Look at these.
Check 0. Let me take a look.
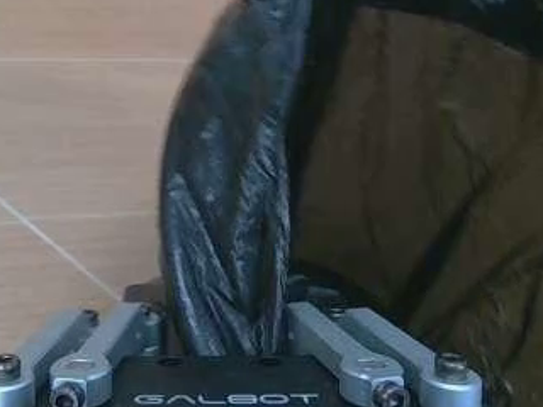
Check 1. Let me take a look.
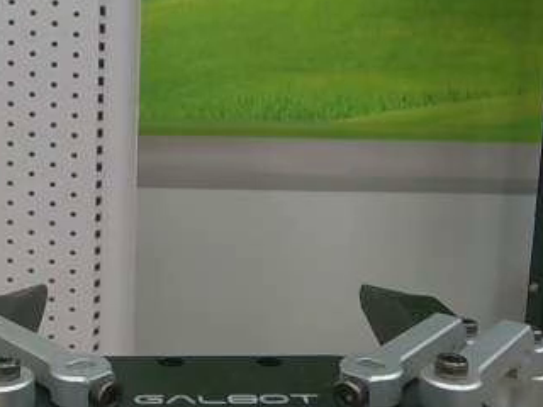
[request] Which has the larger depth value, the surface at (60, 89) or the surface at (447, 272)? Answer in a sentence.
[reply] The surface at (447, 272) lies farther out.
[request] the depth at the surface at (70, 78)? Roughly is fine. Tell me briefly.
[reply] Estimated at 50 cm.
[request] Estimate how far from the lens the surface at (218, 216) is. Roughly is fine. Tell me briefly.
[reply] 108 cm.
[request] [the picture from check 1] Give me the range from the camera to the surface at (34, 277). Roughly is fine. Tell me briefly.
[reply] Close to 52 cm.
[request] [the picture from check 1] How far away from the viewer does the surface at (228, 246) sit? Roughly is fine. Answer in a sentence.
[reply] The depth is 110 cm.
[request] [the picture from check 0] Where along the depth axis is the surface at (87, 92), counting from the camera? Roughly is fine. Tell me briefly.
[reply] Maybe 50 cm.
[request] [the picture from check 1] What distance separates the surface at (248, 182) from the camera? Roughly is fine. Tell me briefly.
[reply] Estimated at 108 cm.
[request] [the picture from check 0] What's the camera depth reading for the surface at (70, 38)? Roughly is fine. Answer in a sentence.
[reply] It's roughly 52 cm from the lens.
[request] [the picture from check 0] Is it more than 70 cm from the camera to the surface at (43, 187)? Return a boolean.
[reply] false
